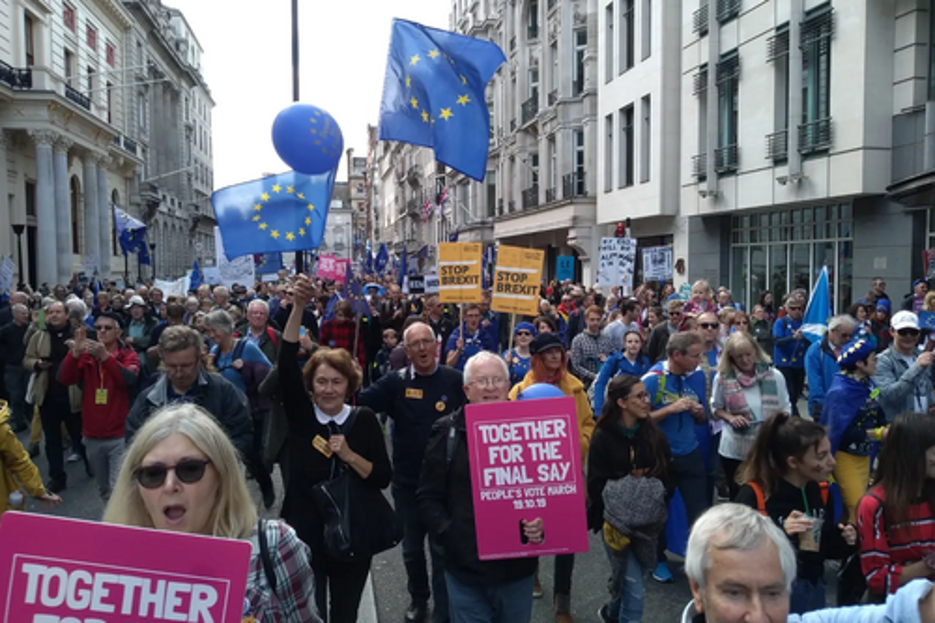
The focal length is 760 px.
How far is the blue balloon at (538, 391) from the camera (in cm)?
403.5
